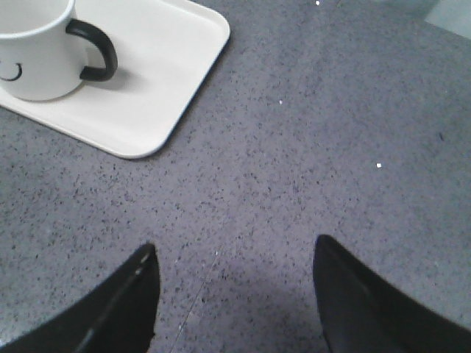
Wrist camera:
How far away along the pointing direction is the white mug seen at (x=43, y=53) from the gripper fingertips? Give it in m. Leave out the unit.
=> 0.215
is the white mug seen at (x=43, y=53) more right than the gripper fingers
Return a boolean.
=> False
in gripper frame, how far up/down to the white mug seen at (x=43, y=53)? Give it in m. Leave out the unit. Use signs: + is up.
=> 0.054
